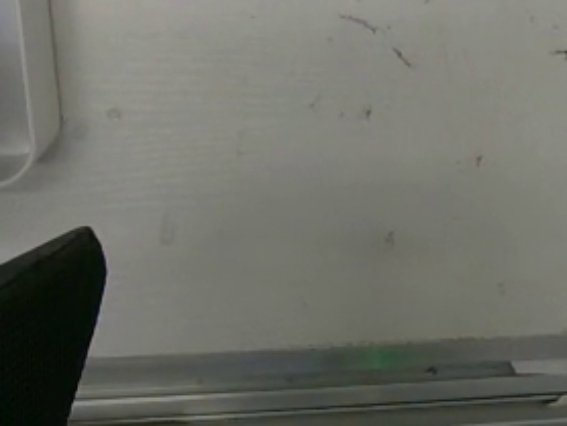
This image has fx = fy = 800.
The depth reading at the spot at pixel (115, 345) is 35.7 cm.
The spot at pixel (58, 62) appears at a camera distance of 31.6 cm.
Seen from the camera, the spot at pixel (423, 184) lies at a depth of 33.3 cm.
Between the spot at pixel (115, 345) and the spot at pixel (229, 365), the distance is 5.0 cm.
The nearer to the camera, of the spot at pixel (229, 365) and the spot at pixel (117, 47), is the spot at pixel (117, 47).
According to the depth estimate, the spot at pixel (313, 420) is 37.6 cm from the camera.
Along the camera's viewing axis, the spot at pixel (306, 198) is 33.5 cm out.
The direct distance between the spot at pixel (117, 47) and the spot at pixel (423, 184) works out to 13.5 cm.
